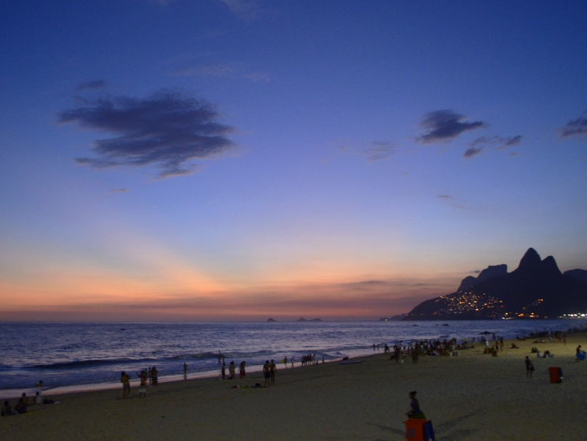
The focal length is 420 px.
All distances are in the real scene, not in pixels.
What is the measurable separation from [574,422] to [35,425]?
742 inches

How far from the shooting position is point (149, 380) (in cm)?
3194

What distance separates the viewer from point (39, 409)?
19.9 meters

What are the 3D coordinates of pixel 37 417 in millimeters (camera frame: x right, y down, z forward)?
(-11190, 8622, 17761)

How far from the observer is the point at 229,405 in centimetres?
1908

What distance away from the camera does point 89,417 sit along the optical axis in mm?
17203

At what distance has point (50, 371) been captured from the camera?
133ft

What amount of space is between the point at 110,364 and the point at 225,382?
83.6 ft

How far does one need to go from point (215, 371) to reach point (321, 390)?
19.5 m

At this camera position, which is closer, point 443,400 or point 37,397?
point 443,400

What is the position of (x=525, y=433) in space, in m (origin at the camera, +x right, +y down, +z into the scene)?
(6.44, 5.94, 12.08)

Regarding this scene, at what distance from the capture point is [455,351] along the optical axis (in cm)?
4298

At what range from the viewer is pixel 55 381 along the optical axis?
33.8 m

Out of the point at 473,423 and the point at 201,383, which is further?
the point at 201,383

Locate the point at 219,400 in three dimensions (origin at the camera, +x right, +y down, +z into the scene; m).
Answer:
(-3.68, 8.89, 20.49)

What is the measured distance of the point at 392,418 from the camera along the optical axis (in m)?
14.9

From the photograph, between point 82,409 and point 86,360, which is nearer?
point 82,409

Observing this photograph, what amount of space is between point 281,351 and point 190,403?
49230mm

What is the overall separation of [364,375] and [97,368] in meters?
29.9

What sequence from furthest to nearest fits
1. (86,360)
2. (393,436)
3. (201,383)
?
1. (86,360)
2. (201,383)
3. (393,436)

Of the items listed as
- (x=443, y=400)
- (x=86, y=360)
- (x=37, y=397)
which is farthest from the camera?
(x=86, y=360)

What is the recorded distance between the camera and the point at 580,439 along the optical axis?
1128cm

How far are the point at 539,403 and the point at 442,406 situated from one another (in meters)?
3.42
